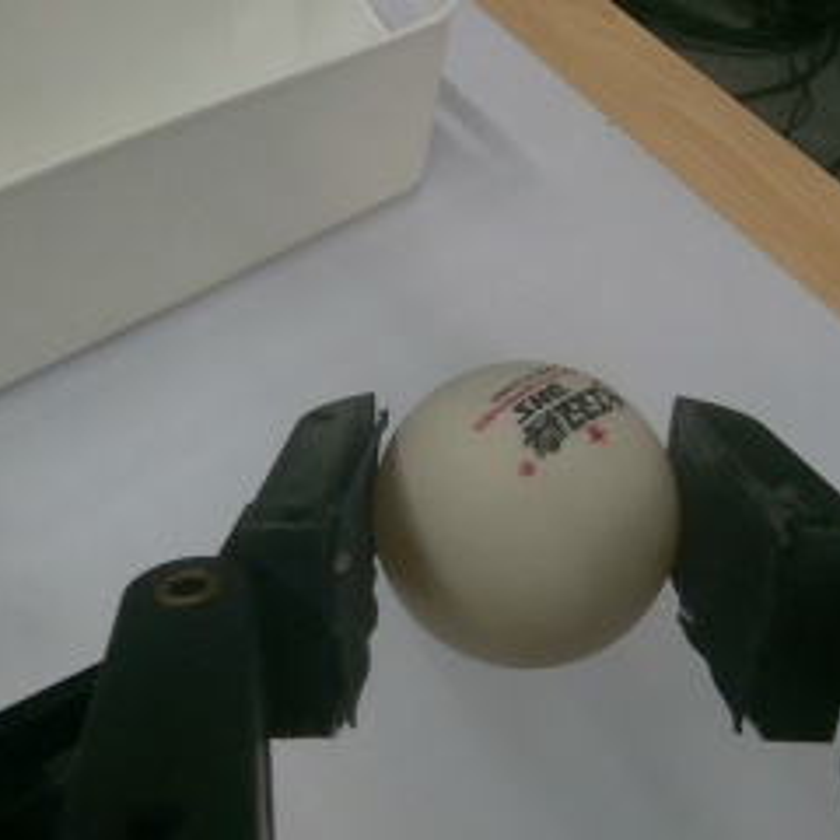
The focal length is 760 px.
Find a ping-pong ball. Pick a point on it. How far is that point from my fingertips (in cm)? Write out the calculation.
Where the fingertips would meet: at (506, 463), depth: about 11.2 cm
Ping-pong ball: at (526, 505), depth: about 8.1 cm
Ahead = object depth - fingertip depth = 8.1 - 11.2 = -3.1 cm
Right of the fingertips: about 0.0 cm
Down from the fingertips: about 0.3 cm
Straight-line distance = sqrt(ahead^2 + right^2 + down^2) = sqrt((-3.1)^2 + 0.0^2 + 0.3^2) = 3.1 cm
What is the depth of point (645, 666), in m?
0.264
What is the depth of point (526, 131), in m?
0.385
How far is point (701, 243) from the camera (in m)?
0.360
